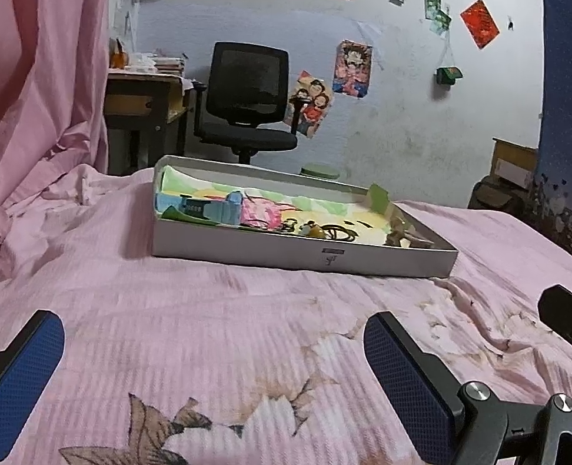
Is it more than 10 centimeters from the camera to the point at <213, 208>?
Yes
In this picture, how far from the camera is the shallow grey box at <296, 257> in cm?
About 32.9 centimeters
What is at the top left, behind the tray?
It is a black office chair with a high back.
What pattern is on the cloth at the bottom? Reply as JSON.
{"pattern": "floral or leafy"}
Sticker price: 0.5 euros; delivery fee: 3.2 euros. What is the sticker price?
0.5 euros
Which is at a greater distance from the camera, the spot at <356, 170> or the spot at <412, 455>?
The spot at <356, 170>
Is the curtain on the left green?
No, the curtain on the left is pink.
